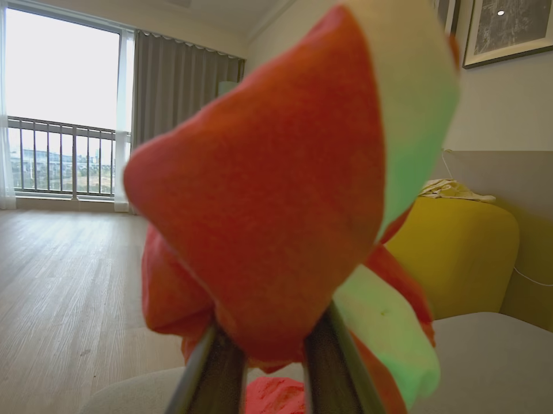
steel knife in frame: False.
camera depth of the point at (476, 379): 49 centimeters.
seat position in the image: (511, 368)
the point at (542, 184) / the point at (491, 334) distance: 58 centimeters.
